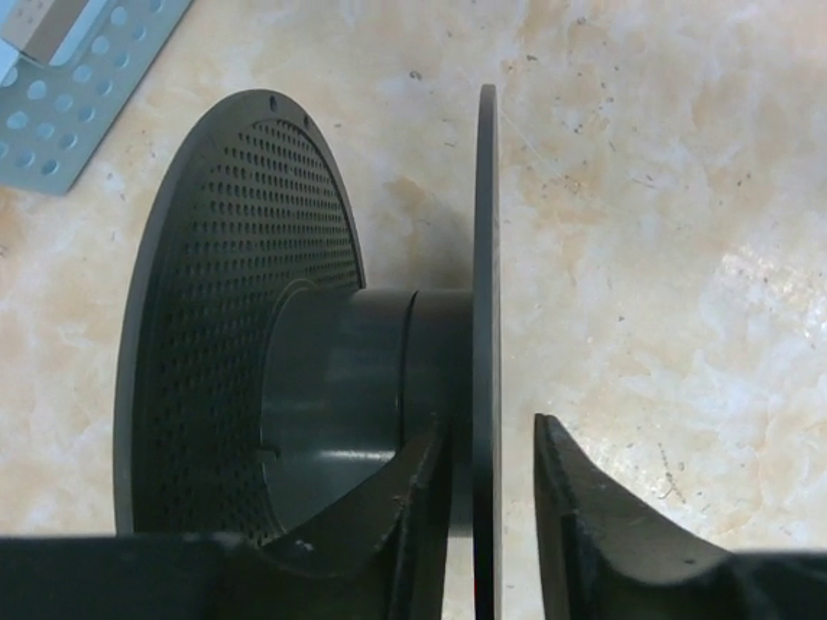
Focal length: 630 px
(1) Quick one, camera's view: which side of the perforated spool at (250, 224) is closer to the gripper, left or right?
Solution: Right.
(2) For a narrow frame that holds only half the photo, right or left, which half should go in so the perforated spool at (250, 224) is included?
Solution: Left.
